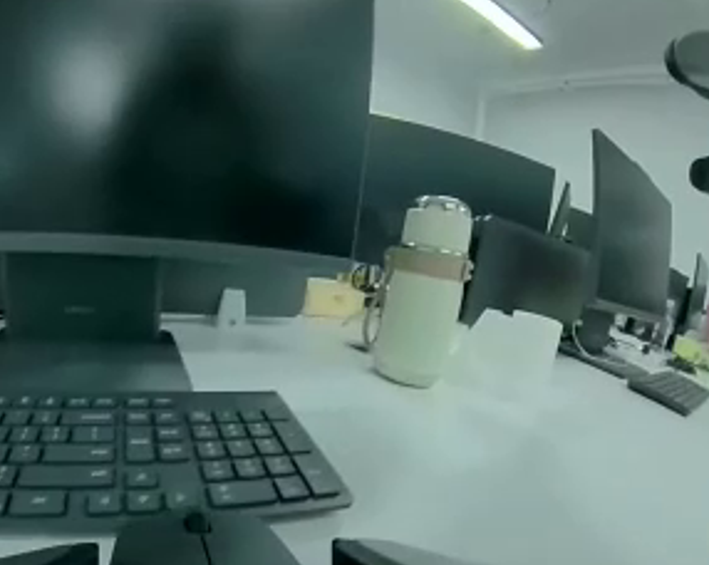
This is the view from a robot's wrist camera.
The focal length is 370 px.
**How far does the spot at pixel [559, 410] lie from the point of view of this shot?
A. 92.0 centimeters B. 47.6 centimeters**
B.

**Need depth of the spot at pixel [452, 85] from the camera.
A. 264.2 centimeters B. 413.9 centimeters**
B.

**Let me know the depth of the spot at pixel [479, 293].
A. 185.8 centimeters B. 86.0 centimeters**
B.

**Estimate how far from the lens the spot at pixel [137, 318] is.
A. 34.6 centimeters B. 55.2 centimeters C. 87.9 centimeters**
A.

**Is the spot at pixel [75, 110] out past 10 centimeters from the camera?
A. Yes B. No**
A.

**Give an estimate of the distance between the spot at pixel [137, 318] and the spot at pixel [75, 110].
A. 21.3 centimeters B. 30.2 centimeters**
A.

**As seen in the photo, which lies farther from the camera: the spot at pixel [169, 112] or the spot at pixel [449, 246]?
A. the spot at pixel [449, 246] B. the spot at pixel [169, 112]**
A.

